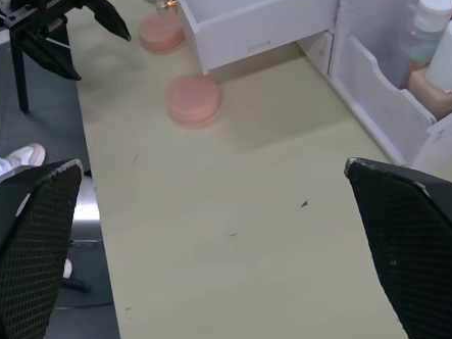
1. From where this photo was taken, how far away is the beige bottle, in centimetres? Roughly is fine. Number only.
27
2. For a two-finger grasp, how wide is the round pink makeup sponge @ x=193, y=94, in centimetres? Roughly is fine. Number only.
5
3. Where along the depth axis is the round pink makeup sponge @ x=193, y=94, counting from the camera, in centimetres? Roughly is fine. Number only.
39
